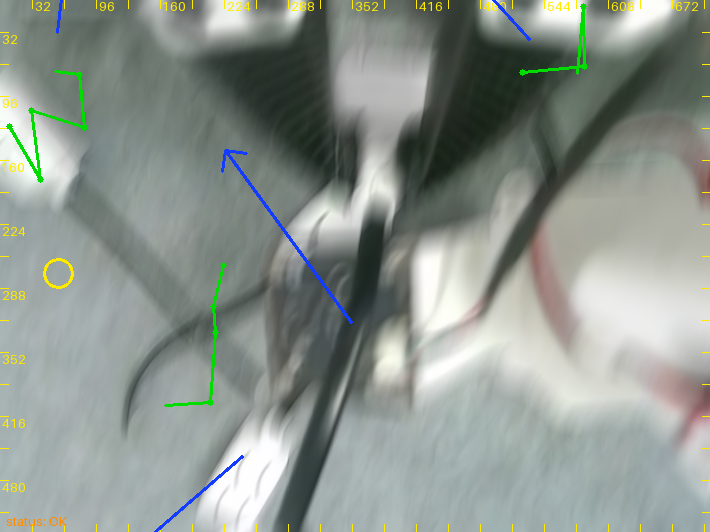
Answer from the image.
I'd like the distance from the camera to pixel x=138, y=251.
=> 25.2 centimeters
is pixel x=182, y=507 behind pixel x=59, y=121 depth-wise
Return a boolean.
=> true
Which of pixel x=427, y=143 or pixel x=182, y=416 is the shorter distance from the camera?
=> pixel x=427, y=143
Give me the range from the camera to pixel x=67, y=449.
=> 27.5 centimeters
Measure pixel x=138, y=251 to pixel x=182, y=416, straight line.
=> 9.0 centimeters
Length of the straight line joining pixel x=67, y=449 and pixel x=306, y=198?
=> 19.0 centimeters
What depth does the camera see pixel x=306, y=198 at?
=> 24.3 centimeters
